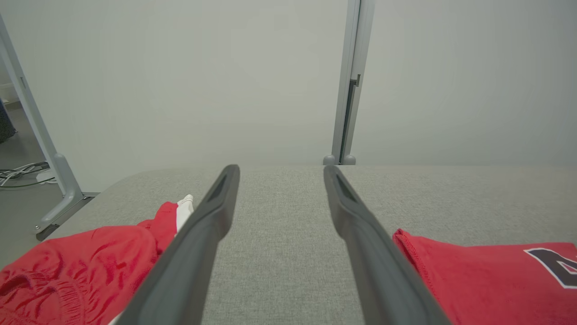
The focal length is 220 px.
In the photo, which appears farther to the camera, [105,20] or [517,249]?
[105,20]

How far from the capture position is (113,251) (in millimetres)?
220

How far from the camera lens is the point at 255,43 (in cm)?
60.5

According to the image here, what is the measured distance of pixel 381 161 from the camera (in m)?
0.764

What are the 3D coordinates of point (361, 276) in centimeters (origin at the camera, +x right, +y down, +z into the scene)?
(2.2, 3.5, 6.4)

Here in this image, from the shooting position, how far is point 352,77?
2.135 ft

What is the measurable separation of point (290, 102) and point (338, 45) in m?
0.204

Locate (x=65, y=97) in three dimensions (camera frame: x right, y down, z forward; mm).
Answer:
(-708, -186, 681)

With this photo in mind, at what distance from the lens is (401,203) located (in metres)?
0.322

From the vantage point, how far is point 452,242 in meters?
0.253

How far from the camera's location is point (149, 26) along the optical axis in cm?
58.9

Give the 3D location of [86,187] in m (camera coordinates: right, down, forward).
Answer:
(-0.786, 0.124, 0.846)

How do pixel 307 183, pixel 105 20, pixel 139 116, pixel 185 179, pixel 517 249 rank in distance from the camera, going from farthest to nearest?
pixel 139 116
pixel 105 20
pixel 185 179
pixel 307 183
pixel 517 249

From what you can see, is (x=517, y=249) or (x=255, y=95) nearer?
(x=517, y=249)

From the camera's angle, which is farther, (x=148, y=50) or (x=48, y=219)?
(x=48, y=219)

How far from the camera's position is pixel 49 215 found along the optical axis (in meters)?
0.754

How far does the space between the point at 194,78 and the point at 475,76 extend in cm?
82.6

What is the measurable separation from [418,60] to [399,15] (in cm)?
13.5

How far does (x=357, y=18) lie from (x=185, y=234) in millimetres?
677

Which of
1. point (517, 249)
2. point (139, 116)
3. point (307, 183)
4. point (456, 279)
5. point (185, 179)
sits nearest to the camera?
point (456, 279)

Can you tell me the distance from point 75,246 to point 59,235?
0.272 feet

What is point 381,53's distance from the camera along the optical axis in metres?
0.612

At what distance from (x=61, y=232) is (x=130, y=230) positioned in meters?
0.152
